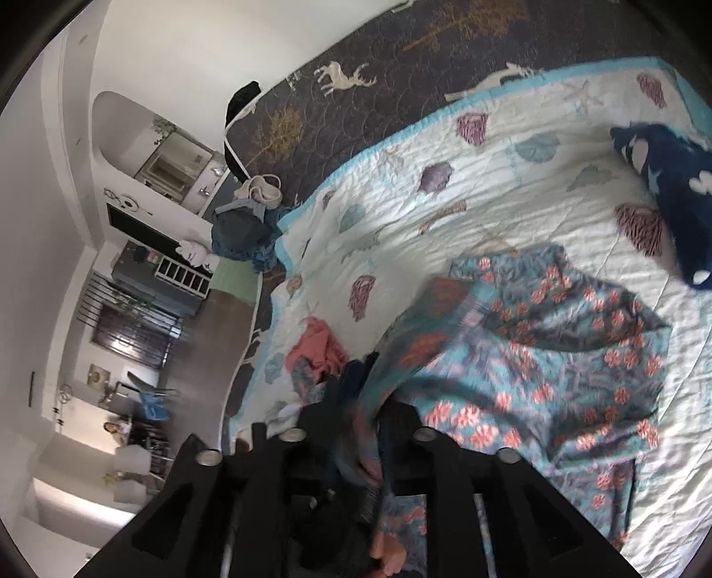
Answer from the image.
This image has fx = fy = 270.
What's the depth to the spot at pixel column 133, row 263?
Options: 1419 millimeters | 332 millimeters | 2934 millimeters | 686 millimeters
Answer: 2934 millimeters
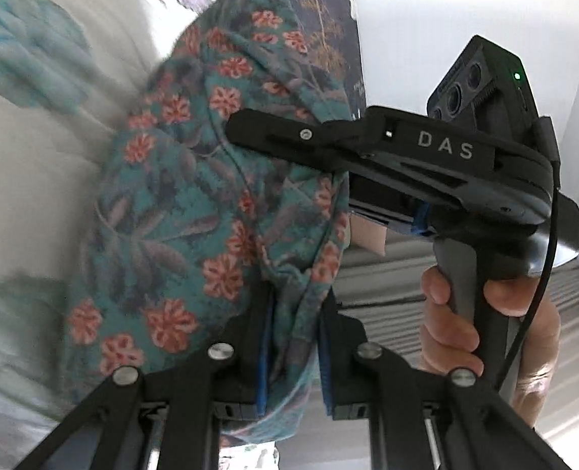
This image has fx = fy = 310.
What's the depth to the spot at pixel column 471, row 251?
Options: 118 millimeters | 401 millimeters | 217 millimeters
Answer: 118 millimeters
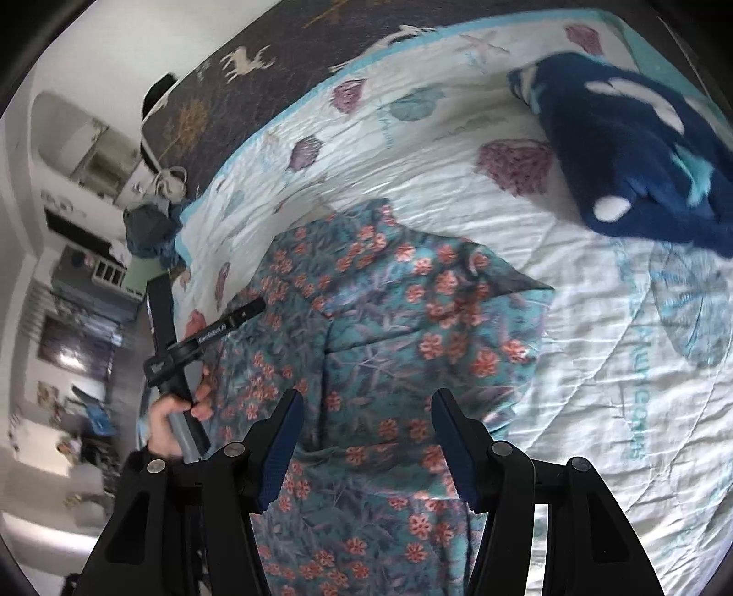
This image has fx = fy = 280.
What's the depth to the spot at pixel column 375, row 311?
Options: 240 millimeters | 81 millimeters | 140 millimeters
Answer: 240 millimeters
